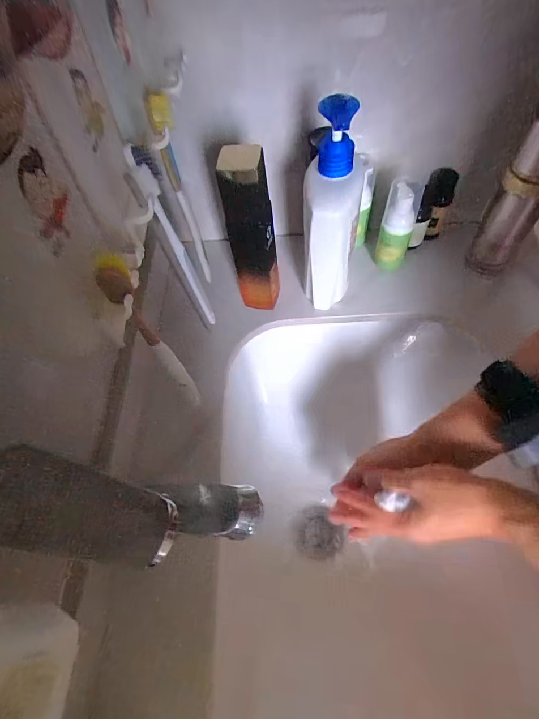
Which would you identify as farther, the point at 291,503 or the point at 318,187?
the point at 291,503

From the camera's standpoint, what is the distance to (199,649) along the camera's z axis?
1.066 feet

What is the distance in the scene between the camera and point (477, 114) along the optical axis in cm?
39.8

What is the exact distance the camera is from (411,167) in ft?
1.47

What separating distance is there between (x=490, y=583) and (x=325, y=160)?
0.42 metres

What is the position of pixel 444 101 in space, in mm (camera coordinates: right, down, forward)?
(174, -257, 366)

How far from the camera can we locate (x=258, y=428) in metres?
0.48

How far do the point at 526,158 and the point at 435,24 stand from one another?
139 mm

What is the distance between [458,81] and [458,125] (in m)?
0.06

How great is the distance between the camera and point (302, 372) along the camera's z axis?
1.549 feet

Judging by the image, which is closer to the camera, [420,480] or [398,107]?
[420,480]

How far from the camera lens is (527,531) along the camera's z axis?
0.814 ft

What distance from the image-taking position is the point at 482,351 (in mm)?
426

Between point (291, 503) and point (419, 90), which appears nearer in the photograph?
point (419, 90)

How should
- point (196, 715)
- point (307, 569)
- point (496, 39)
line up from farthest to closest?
point (307, 569)
point (496, 39)
point (196, 715)

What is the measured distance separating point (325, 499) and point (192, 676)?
228mm

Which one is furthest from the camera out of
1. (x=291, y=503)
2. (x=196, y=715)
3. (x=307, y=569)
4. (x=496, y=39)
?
(x=291, y=503)

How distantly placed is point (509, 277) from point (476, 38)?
0.760 feet

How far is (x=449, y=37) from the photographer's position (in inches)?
11.54

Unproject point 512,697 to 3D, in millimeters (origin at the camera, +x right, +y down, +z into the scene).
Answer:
(192, 267, 290)

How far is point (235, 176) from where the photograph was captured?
291 millimetres

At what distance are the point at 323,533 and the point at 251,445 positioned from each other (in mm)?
136

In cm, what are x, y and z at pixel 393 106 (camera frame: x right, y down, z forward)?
(11.9, -24.4, 35.4)
